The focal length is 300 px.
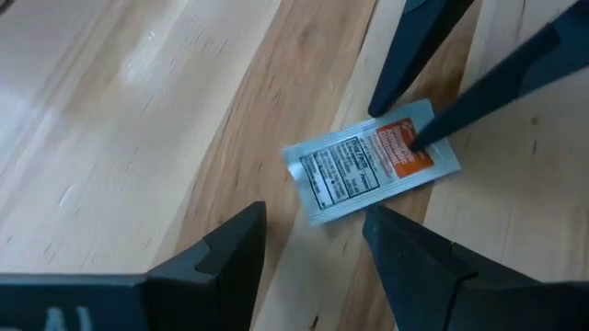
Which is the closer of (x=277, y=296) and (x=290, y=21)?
(x=277, y=296)

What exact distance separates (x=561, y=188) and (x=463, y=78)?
5.4 cm

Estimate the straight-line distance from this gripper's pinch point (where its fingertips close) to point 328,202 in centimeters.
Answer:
0.7

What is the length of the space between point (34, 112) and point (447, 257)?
167 millimetres

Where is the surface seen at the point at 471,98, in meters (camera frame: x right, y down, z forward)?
(0.055, -0.022, 0.094)

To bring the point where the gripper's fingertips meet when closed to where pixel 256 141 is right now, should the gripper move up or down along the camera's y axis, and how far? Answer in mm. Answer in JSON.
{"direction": "up", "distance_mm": 30}

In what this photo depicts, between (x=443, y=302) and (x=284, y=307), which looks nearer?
(x=443, y=302)

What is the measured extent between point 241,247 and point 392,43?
0.08 metres

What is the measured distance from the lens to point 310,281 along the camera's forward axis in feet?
0.34

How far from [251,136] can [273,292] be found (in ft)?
0.20

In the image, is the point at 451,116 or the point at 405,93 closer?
the point at 451,116

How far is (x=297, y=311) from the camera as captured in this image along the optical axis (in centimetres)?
10.1

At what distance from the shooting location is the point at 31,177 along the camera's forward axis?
4.74 inches

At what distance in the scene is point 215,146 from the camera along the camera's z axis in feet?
0.39

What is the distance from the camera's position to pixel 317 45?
13.0 cm

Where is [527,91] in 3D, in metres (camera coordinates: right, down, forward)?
(0.065, -0.022, 0.083)

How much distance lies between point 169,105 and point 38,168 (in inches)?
2.33

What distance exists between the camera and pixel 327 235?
0.11 m

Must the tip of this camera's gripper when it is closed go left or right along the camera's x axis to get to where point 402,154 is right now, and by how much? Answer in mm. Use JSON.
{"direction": "right", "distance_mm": 30}

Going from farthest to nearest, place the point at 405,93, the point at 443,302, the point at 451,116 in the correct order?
the point at 405,93, the point at 451,116, the point at 443,302

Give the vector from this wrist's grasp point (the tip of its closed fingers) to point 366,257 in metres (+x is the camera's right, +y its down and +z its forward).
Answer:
(0.015, 0.012, -0.005)

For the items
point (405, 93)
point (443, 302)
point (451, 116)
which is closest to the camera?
point (443, 302)

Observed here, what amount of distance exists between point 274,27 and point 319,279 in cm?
10.8

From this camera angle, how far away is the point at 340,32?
0.13 meters

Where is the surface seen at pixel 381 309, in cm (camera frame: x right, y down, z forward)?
(2.9, 4.8, 10.0)

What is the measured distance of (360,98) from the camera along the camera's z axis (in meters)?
0.12

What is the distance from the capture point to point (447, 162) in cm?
11.2
